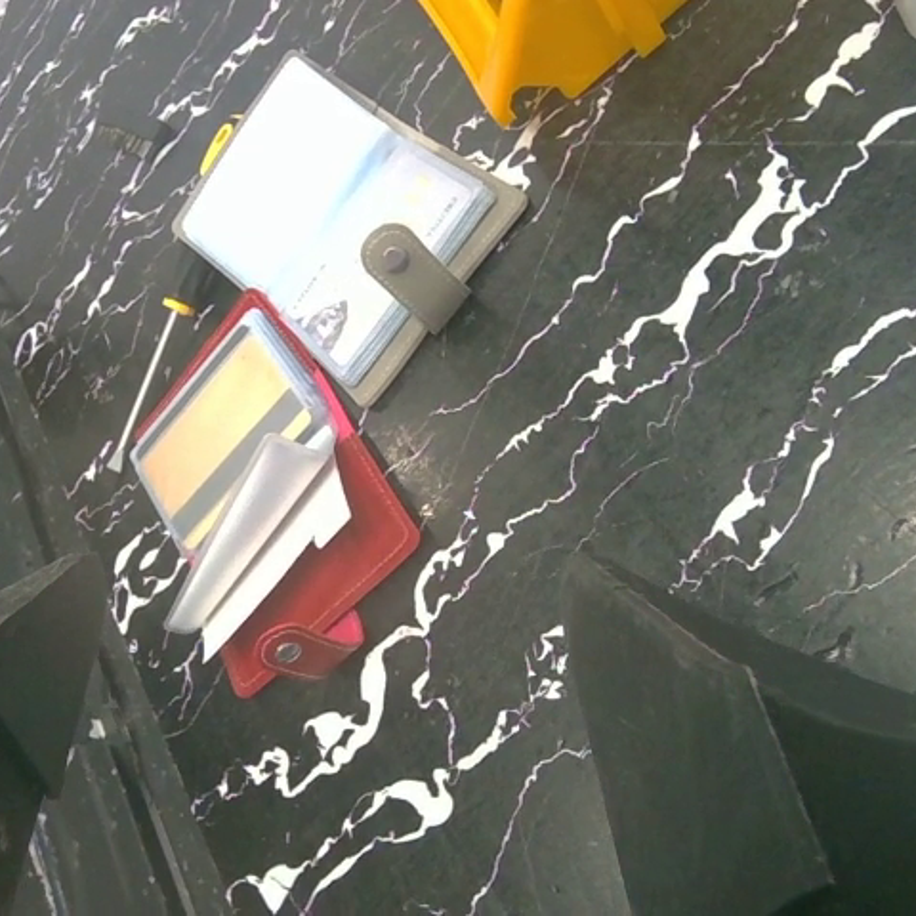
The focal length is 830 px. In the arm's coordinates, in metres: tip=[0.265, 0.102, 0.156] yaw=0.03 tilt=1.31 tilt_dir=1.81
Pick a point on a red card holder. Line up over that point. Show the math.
Red card holder: pixel (296, 638)
Going straight down, the gripper lands at: (594, 655)
Offset right in the image ≈ -0.093 m
Offset up in the image ≈ 0.011 m
Image right, in the arm's axes = (cos(yaw), sin(yaw)) = (cos(0.03), sin(0.03)) = (1.000, 0.030)
Image up, in the arm's axes = (-sin(yaw), cos(yaw)) = (-0.030, 1.000)
Move = offset right × image right + offset up × image up = -0.093 × (1.000, 0.030) + 0.011 × (-0.030, 1.000) = (-0.093, 0.008) m
Goal = tip + move = (0.265, 0.102) + (-0.093, 0.008) = (0.172, 0.110) m
Length of the move = √((-0.093)² + 0.008²) = 0.093 m
Lined up before the move (within 0.02 m)? 0.093 ≥ 0.02, so no
